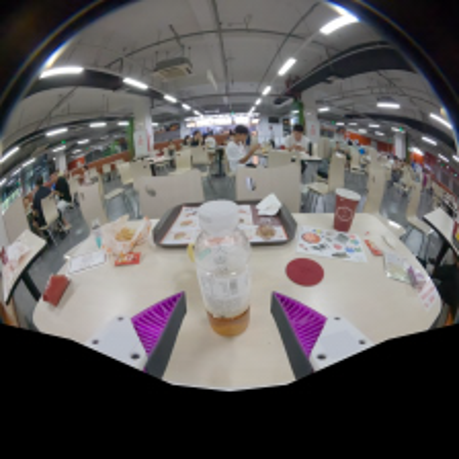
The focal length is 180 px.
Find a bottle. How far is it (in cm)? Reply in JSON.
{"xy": [222, 251], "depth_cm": 17.1}
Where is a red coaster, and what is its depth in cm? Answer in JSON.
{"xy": [304, 271], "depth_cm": 36.4}
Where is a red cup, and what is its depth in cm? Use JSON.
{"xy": [347, 201], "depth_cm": 44.2}
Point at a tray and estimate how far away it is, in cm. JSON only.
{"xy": [287, 220], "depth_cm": 52.5}
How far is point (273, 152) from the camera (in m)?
1.735
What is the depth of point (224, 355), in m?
0.218
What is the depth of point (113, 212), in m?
3.175
